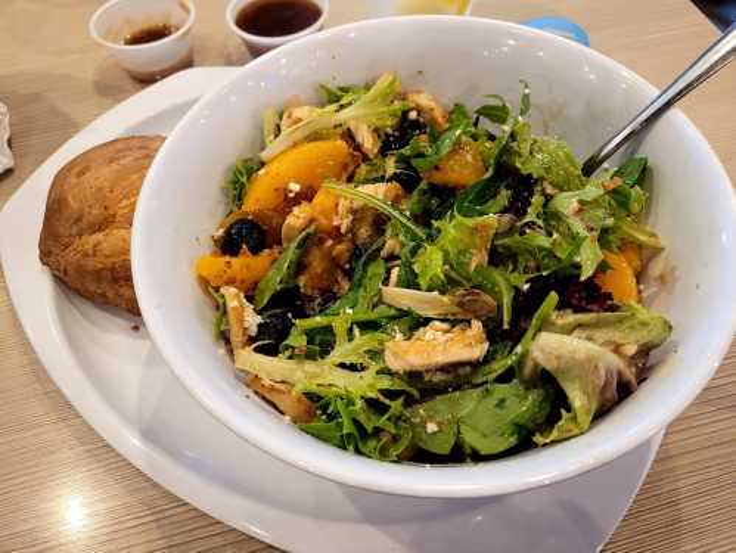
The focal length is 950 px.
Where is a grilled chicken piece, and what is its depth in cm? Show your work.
Position in the image: (437, 347)
Edge pixels: (385, 357), (484, 338)
Size in pixels = √((484 - 385)² + (357 - 338)²) = 101 px
Actual size ≈ 3.8 cm
Distance from the camera = focal length × actual size / size in pixels = 950 × 3.8 / 101 = 35.7 cm
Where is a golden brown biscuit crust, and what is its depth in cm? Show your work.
Position in the image: (96, 220)
Edge pixels: (83, 295), (112, 140)
Size in pixels = √((112 - 83)² + (295 - 140)²) = 158 px
Actual size ≈ 7.9 cm
Distance from the camera = focal length × actual size / size in pixels = 950 × 7.9 / 158 = 47.5 cm
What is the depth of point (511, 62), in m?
0.444
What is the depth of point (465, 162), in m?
0.419
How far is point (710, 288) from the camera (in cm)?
36.3
